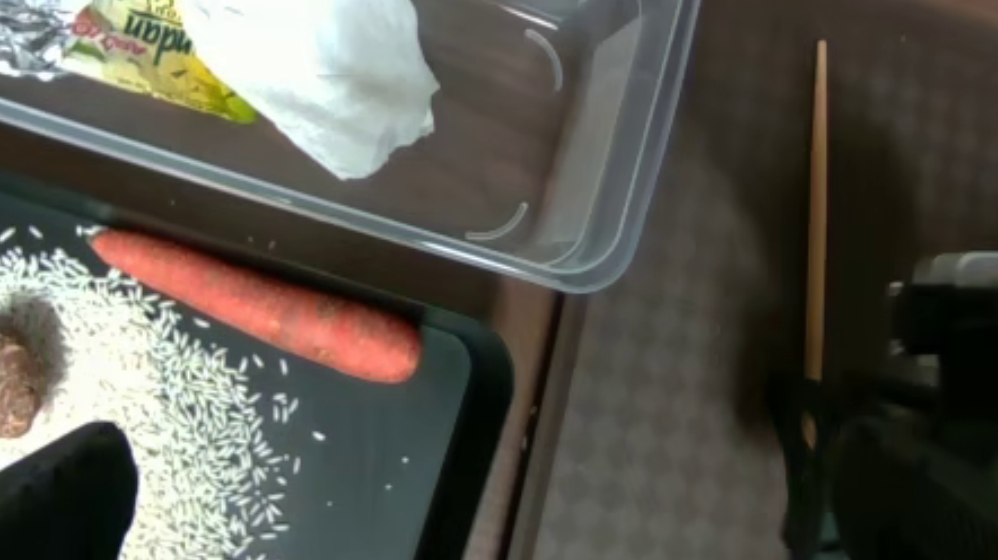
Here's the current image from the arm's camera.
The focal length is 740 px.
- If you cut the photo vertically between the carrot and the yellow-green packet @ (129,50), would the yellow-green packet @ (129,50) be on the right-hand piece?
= no
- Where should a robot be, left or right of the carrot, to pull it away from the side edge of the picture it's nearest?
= right
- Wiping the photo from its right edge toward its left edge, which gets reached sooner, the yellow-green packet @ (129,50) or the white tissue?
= the white tissue
